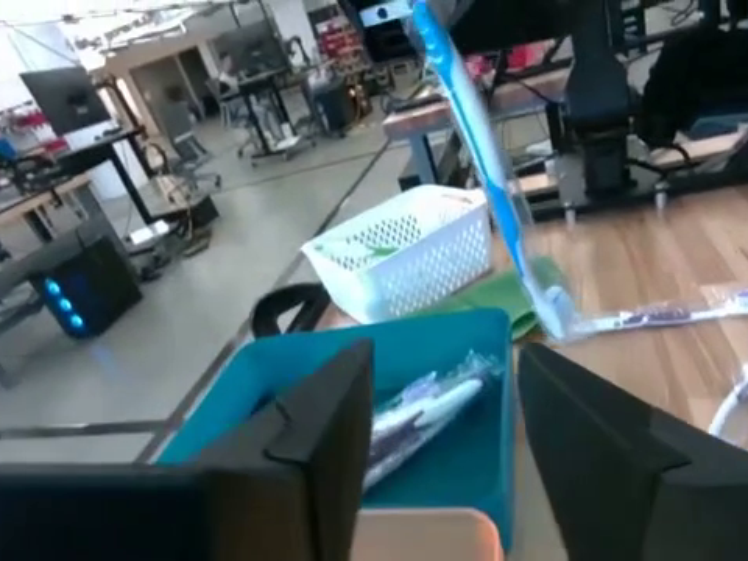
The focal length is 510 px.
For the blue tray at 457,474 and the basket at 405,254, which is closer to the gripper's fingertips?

the blue tray

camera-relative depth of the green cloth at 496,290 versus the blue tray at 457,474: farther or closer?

farther

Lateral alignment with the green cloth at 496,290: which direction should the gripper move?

right

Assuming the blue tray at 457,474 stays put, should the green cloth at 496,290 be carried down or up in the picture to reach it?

down

